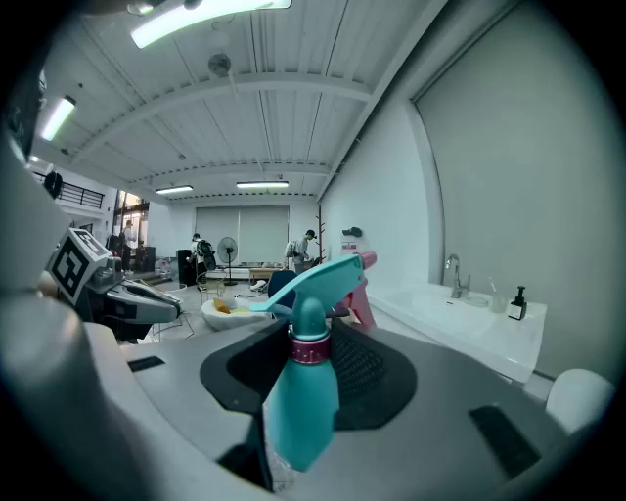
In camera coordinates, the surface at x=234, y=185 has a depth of 12.5 ft.
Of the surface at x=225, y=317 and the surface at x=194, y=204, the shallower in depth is the surface at x=225, y=317.
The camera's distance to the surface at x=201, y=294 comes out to 9.7 ft.
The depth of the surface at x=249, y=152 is 7.9 ft.
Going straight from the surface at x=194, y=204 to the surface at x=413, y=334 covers 21.1 ft.
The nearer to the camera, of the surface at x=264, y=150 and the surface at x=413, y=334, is the surface at x=413, y=334.
